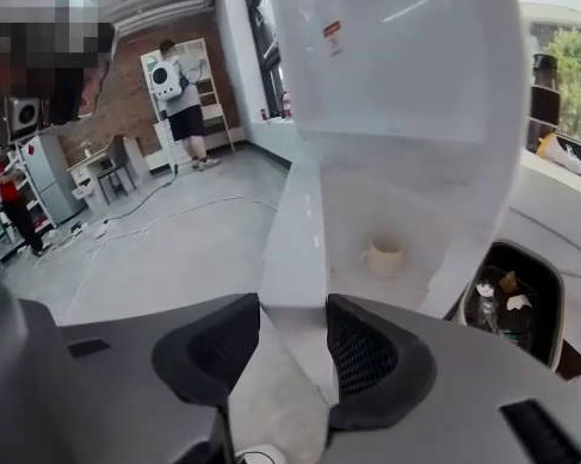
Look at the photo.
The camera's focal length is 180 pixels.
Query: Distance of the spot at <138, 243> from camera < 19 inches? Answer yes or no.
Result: No
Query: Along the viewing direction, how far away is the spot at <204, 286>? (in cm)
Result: It's 62.3 centimeters away.
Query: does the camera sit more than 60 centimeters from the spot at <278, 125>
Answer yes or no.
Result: Yes
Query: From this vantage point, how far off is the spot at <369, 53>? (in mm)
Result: Depth: 123 millimeters.
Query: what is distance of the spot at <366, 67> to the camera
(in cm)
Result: Approximately 13.7 centimeters.
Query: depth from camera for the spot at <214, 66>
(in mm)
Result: 1996 millimeters or so.
